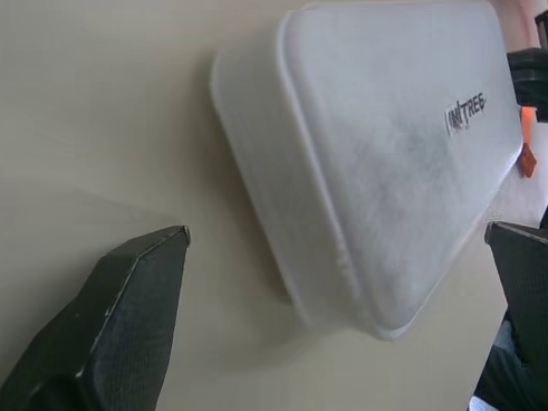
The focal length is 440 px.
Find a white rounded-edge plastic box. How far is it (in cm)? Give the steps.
Position in the image: (369, 120)
Endpoints: (333, 3), (440, 279)
Size in the image = √((440 - 333)² + (279 - 3)²) = 296 px
True size ≈ 7.5 cm
Depth = focal length · true size / size in the image = 440 · 7.5 / 296 = 11.1 cm
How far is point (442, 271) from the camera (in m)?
0.121
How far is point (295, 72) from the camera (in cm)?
8.7
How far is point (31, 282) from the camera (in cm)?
8.3
